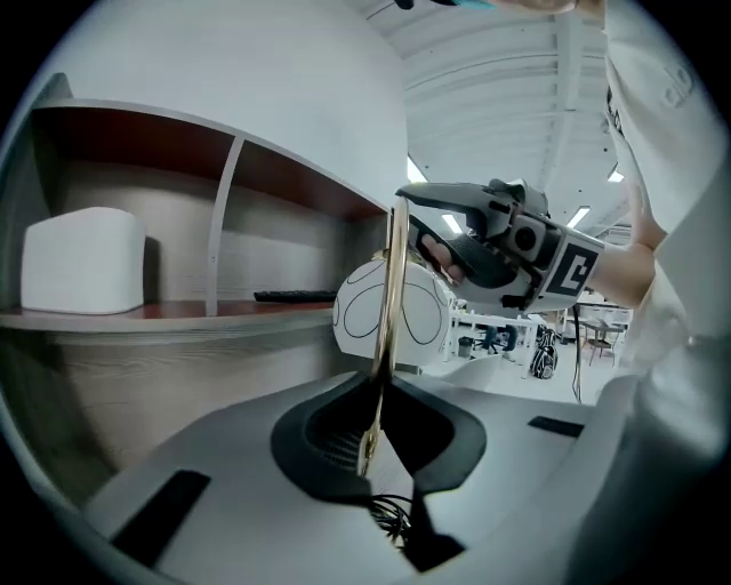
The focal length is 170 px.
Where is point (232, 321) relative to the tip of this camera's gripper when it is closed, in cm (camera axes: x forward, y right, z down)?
(5.1, -15.8, -1.8)

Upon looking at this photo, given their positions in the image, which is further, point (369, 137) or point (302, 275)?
point (369, 137)

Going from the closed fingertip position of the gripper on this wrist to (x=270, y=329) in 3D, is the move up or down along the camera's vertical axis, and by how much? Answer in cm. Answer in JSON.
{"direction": "down", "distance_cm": 2.7}

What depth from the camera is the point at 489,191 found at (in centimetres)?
13.8

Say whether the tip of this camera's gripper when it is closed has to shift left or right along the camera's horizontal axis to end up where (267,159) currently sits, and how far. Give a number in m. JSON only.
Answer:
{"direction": "left", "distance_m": 0.148}

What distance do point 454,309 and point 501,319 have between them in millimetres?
687

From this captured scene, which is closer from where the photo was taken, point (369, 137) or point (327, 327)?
point (327, 327)

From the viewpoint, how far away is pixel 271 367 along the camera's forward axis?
1.059ft

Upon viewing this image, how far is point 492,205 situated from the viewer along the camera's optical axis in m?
0.131

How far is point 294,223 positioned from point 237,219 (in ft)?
0.393

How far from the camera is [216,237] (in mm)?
141

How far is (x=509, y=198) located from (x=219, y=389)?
519 millimetres

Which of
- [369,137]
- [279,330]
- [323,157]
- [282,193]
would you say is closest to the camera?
[282,193]

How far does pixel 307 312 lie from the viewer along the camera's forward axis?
0.240m

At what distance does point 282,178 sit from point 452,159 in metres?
2.717

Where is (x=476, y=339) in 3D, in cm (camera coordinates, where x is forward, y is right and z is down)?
(280.6, 201.4, 92.0)

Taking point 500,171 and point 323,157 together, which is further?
point 500,171

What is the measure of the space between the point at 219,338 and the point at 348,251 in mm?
349

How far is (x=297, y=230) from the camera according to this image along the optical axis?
0.355 meters

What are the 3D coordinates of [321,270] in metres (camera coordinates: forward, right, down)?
(0.413, -0.113, -0.049)

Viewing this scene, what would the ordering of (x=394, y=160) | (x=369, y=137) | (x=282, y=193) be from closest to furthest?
(x=282, y=193) → (x=369, y=137) → (x=394, y=160)

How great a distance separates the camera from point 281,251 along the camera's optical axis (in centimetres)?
33.1

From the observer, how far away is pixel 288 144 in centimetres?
30.7

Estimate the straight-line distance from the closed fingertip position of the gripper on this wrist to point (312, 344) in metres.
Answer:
0.335

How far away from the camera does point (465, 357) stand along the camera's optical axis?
2523 millimetres

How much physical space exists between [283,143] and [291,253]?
261 millimetres

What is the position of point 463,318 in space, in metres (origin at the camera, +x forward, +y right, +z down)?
(2.199, 1.326, 0.391)
